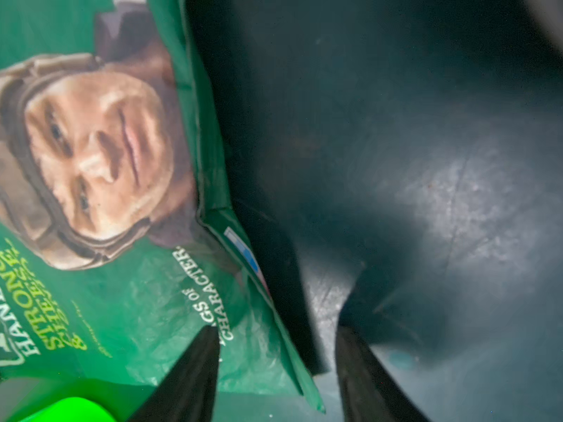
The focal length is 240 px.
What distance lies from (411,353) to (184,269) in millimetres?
87

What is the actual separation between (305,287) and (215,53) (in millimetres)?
82

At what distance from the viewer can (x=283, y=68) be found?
0.07 m

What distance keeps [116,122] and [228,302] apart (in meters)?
0.07

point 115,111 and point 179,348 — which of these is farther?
point 179,348

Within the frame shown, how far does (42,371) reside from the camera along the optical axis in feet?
0.48

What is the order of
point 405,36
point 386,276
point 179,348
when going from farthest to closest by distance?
point 179,348, point 386,276, point 405,36

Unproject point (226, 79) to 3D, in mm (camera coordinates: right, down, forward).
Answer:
(-18, -40, 75)

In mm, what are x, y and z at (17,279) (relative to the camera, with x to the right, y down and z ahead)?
(-136, 33, 117)

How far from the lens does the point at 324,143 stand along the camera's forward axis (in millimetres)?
74

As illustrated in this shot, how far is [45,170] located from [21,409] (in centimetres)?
25.2

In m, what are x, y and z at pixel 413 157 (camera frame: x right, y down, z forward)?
(0.037, -0.014, 0.069)

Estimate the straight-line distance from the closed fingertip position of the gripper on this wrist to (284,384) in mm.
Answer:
19

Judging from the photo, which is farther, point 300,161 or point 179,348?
point 179,348

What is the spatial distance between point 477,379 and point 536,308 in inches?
1.20

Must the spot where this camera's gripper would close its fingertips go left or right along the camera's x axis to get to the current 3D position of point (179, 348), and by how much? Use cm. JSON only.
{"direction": "left", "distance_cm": 4.1}

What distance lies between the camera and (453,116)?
6.3 centimetres

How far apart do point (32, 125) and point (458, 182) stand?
138mm

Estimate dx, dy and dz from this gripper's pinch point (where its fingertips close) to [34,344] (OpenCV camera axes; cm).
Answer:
(-14.3, 2.5, 4.0)

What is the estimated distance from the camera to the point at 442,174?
0.223 feet

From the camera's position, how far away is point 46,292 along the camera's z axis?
0.378ft

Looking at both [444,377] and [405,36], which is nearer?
[405,36]

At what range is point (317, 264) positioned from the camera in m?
0.09

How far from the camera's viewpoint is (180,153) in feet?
0.25

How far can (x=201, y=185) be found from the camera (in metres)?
0.08

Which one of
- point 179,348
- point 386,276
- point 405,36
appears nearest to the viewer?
point 405,36

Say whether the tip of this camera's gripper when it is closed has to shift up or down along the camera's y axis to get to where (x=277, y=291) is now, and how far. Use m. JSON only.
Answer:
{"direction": "up", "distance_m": 0.018}
